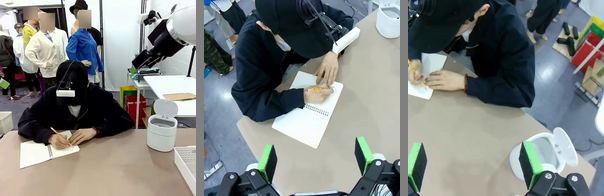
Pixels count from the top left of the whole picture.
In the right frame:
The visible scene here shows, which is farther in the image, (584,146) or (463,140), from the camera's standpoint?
(584,146)

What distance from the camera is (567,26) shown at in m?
2.364

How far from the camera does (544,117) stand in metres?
1.680

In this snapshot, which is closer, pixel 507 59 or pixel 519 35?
pixel 519 35

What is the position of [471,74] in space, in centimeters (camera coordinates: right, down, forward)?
(-13.6, -9.5, 66.6)

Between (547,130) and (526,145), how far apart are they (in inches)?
21.14

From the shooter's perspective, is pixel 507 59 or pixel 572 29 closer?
pixel 507 59

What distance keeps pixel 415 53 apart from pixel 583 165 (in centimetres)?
81.0

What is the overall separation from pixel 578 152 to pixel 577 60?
1142mm

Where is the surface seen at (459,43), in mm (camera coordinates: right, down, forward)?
(-220, -267, 777)

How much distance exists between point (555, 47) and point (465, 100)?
1.887 m

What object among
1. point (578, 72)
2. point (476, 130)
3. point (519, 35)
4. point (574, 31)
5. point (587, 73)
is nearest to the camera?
point (519, 35)

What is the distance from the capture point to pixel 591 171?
60.6cm

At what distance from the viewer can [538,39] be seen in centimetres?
216.2

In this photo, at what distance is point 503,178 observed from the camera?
52.1 cm

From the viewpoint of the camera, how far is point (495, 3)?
52.8 centimetres

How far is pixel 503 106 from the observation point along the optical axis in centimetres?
63.5

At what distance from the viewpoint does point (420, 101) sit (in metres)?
0.568

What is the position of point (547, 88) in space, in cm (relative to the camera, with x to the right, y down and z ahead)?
(47.0, -11.3, 185.2)

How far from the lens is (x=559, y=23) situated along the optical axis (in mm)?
2488

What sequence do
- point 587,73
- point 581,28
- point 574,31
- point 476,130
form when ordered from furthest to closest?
point 581,28
point 574,31
point 587,73
point 476,130

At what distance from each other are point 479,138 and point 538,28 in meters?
1.832

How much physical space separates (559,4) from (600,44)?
596 millimetres
